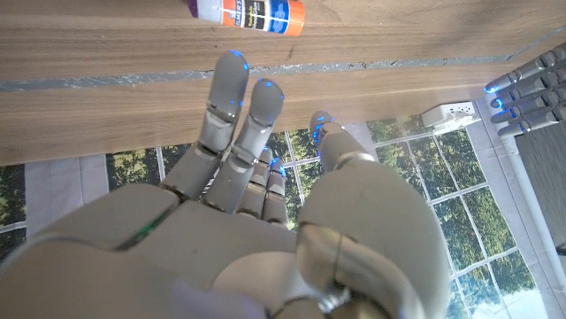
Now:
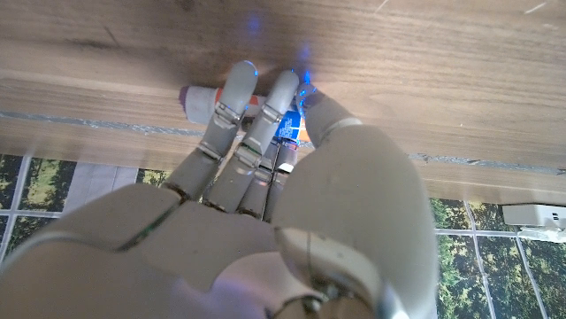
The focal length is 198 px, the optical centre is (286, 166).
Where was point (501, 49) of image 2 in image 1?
out of view
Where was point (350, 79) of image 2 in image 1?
out of view
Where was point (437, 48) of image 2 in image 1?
out of view
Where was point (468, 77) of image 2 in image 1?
out of view
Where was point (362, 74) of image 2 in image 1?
out of view
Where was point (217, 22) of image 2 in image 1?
out of view
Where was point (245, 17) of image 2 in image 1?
out of view
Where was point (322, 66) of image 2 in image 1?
out of view
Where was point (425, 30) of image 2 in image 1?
out of view
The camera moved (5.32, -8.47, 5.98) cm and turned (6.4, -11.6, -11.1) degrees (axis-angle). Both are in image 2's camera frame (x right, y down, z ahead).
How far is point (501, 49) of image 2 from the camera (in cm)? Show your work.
Same point in image 1: out of view, so can't triangulate
Depth by eye ~ 8.4 cm
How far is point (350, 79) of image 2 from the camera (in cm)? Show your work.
Same point in image 1: out of view, so can't triangulate
Depth by eye ~ 10.7 cm
